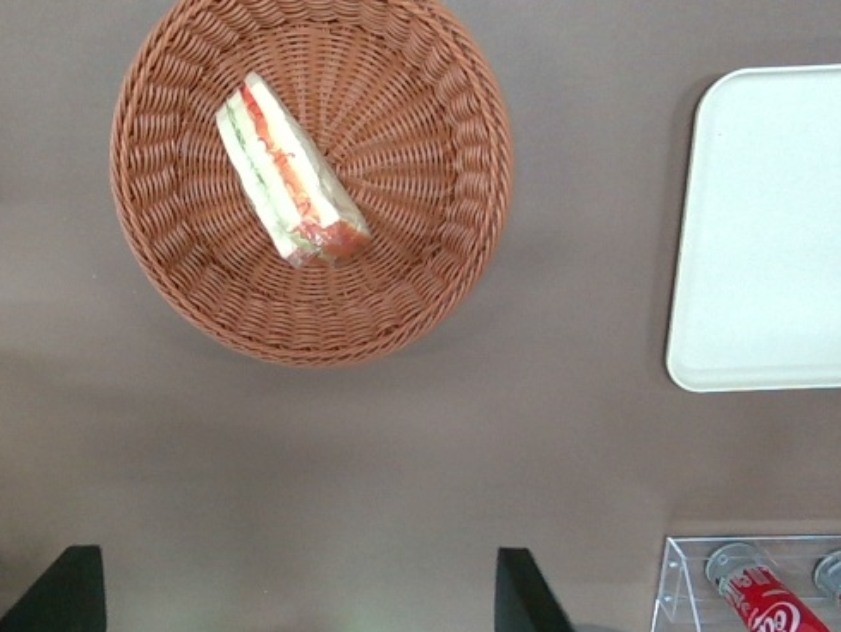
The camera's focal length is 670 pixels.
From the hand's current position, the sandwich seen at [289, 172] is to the left.
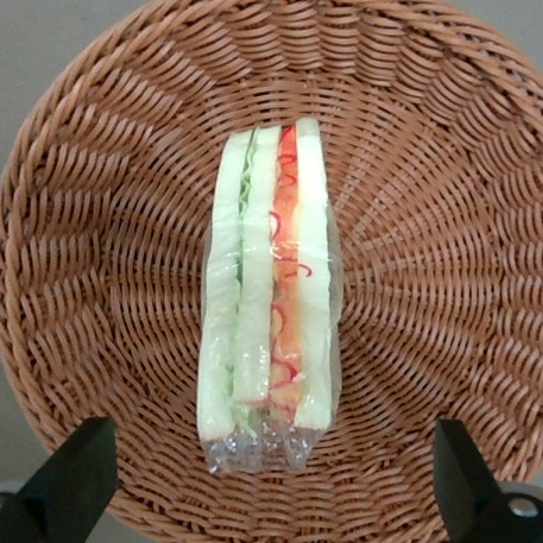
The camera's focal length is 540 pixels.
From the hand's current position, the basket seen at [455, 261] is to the right.
